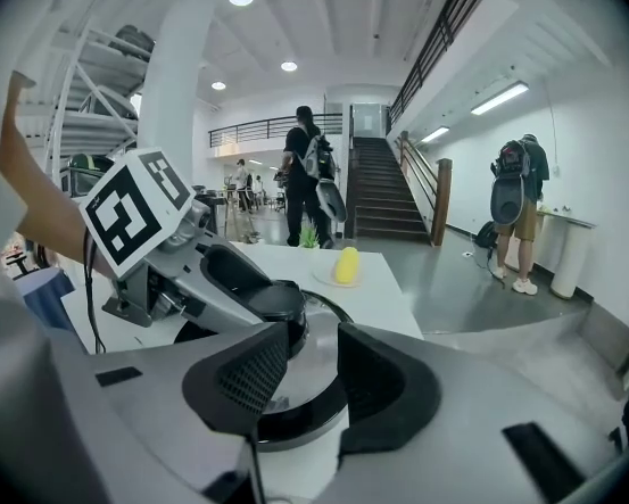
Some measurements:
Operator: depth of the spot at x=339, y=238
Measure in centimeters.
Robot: 255
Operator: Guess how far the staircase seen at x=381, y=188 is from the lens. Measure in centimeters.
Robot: 329
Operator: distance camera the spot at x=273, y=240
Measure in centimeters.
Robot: 248
